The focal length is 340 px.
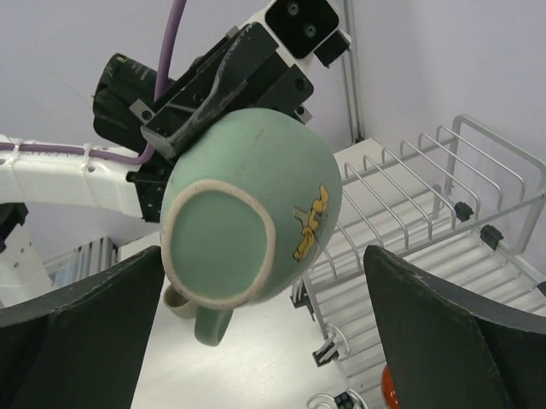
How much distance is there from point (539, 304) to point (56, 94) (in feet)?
2.964

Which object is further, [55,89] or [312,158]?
[55,89]

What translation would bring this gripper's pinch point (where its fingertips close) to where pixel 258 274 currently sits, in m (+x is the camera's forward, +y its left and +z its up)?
(-0.033, 0.001, -0.003)

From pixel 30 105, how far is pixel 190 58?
12.74 inches

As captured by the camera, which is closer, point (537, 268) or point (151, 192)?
point (151, 192)

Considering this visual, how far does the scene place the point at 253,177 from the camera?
0.116 metres

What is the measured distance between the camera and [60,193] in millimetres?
329

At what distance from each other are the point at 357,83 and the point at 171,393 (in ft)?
2.484

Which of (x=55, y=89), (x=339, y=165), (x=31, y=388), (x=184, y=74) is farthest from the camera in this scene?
(x=339, y=165)

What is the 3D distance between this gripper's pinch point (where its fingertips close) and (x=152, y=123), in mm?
105

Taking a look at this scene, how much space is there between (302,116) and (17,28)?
2.030 ft

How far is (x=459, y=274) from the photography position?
0.549 metres

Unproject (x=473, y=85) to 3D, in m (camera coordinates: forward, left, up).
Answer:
(0.482, -0.293, 0.177)

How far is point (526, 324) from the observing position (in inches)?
2.60

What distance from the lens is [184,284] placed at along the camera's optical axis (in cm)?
12.0

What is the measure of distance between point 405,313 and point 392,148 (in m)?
0.749

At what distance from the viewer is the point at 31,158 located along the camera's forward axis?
0.316 meters

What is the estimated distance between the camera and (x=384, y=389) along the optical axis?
1.259ft

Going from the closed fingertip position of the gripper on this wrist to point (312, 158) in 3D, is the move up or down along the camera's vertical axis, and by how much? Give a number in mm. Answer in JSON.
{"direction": "up", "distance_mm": 40}

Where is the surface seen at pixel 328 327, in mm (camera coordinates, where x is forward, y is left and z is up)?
(425, -71, -154)

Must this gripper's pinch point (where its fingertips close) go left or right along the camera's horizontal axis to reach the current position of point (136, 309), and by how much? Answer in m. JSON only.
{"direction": "left", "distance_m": 0.044}

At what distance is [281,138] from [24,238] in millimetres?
453

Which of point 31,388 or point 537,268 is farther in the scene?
point 537,268

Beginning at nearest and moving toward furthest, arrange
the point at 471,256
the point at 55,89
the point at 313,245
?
1. the point at 313,245
2. the point at 471,256
3. the point at 55,89

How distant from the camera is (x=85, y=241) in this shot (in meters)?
0.861

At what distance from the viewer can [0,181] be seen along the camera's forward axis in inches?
12.56

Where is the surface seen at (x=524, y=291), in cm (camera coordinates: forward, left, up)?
(49.4, -37.6, -12.7)
